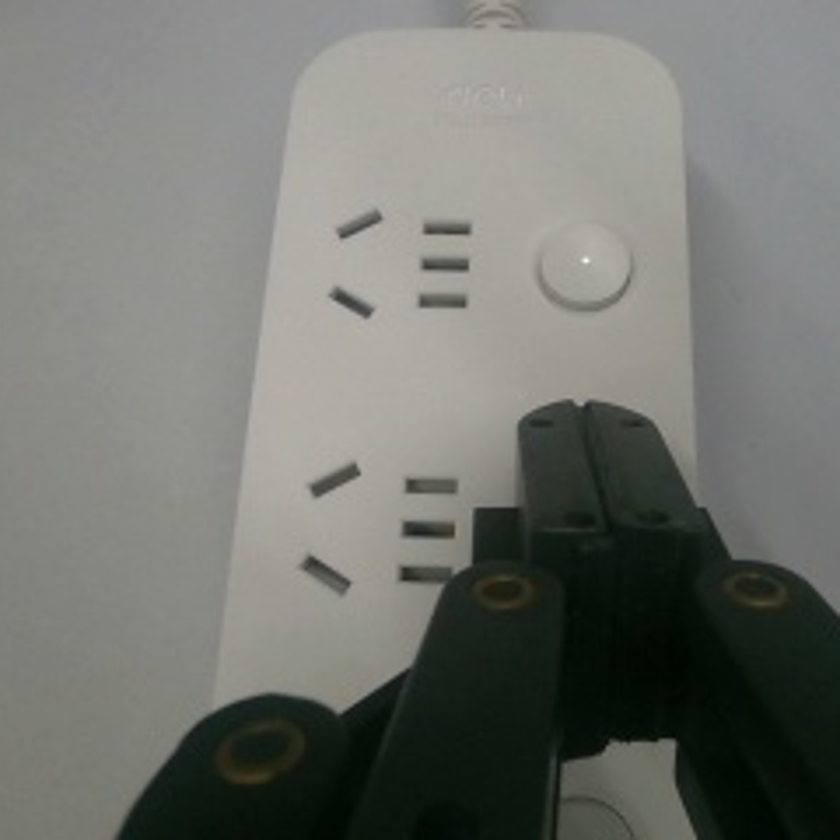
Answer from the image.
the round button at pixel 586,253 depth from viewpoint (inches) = 5
